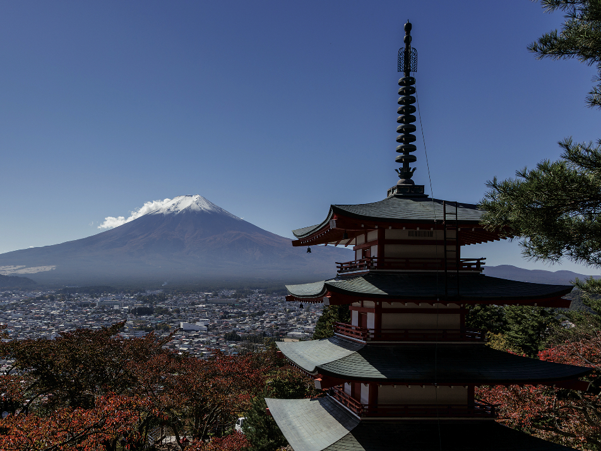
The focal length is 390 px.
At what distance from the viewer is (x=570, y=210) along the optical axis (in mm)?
6273

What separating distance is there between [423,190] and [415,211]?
1.85 m

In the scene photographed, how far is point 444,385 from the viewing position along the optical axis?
885cm

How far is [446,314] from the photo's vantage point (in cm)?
967

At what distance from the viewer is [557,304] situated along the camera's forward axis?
894cm

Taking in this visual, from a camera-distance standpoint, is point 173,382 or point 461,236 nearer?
point 461,236

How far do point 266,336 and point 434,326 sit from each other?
72.1 meters

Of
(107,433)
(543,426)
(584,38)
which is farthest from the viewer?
(543,426)

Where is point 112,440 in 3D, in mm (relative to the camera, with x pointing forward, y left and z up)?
(14235, 6875, -7866)

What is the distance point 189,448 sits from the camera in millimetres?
15910

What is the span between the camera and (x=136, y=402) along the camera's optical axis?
45.4 feet

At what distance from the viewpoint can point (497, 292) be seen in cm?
886

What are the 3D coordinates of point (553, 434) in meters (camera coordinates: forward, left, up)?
(14.74, -9.44, -7.80)

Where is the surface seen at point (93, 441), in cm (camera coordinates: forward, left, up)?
(1190, 635, -662)

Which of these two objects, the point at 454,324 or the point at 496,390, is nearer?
the point at 454,324

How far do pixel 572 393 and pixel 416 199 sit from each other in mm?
15028

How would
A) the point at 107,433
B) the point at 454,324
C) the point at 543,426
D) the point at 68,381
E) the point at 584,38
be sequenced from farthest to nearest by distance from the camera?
the point at 68,381 > the point at 543,426 > the point at 107,433 > the point at 454,324 > the point at 584,38

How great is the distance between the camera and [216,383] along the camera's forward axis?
846 inches

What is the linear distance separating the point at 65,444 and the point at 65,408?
5.30 feet

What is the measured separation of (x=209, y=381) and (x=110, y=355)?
5493 mm

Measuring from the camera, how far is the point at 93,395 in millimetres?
18706

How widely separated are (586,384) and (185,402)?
1596 cm

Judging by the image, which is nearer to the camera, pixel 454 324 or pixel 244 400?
pixel 454 324
